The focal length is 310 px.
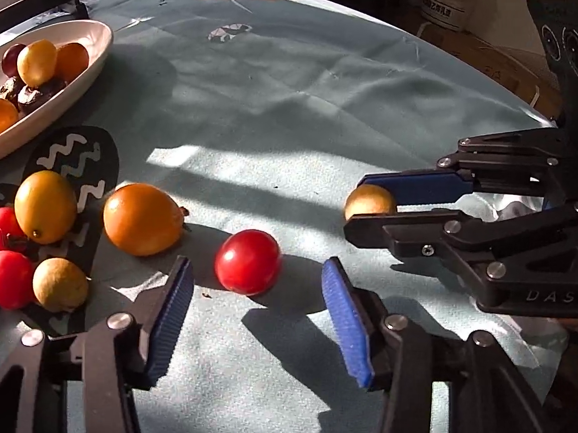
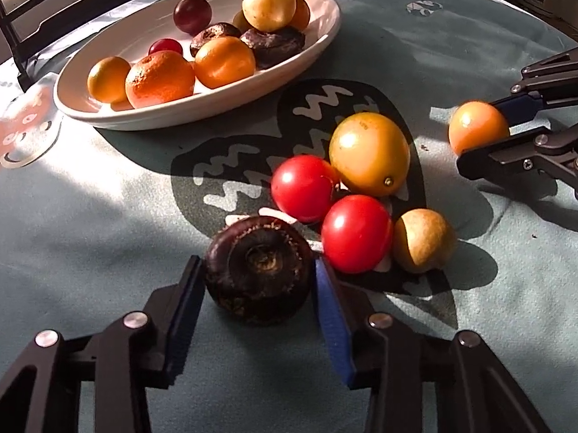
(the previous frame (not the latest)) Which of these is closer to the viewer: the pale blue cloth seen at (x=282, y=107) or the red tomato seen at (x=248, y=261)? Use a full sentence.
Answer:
From the camera's viewpoint, the closer of the pale blue cloth seen at (x=282, y=107) and the red tomato seen at (x=248, y=261) is the red tomato.
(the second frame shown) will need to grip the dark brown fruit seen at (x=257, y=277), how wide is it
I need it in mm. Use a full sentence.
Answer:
In reality, the dark brown fruit seen at (x=257, y=277) is 40 mm wide.
